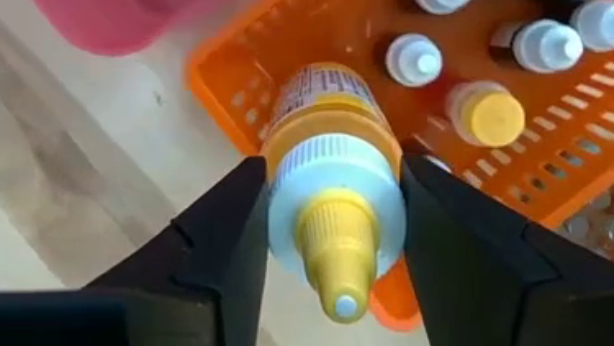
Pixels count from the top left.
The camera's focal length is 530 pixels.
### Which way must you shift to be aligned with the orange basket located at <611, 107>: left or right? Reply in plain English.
To grasp the orange basket located at <611, 107>, the jaws have to slide right.

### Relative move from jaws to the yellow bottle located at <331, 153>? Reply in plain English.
The hand-frame displacement from the fingertips to the yellow bottle located at <331, 153> is 0.003 meters left, 0.010 meters up and 0.006 meters back.

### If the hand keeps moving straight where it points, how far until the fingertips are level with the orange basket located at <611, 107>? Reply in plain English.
Counting only the direction the gripper points, the orange basket located at <611, 107> is ahead of the jaw tips by 0.078 meters.

